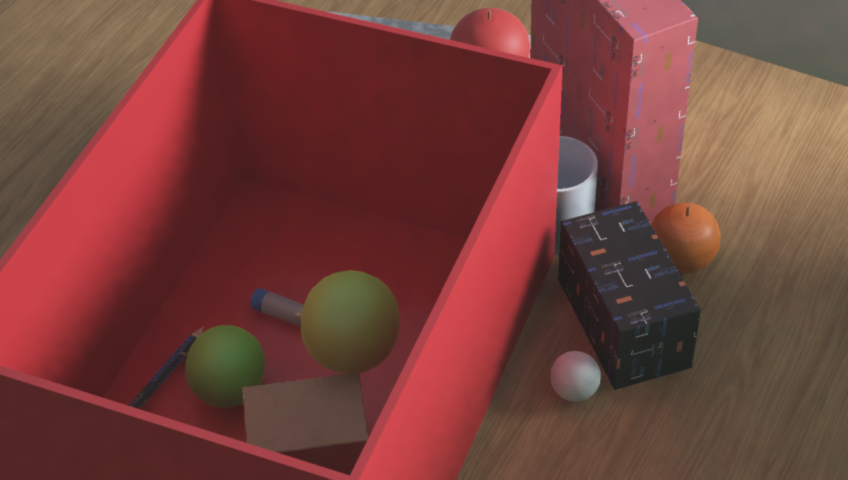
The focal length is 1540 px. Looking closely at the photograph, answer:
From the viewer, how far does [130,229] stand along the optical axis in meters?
1.207

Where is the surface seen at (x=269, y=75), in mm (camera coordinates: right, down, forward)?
(-129, -138, 1283)

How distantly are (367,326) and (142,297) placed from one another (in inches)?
9.67

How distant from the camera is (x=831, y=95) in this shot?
145.1 centimetres

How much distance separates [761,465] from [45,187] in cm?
68.4

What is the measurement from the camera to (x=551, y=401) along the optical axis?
1224 mm

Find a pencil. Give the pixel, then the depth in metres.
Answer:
(164,371), 1.240 metres

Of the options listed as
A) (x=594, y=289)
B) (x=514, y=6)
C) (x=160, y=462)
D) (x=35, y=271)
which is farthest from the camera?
(x=514, y=6)

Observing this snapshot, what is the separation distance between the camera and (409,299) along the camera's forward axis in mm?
1295

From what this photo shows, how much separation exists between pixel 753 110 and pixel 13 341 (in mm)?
725

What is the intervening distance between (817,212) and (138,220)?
58.8cm

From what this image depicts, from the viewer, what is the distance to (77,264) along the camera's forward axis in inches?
44.87

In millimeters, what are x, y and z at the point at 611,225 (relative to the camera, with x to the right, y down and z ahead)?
(152, -12, 1248)

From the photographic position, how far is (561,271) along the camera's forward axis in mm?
1291

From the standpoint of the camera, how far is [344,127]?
4.248 ft

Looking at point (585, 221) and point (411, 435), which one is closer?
point (411, 435)

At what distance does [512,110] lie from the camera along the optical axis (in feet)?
3.958

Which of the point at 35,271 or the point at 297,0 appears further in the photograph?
the point at 297,0
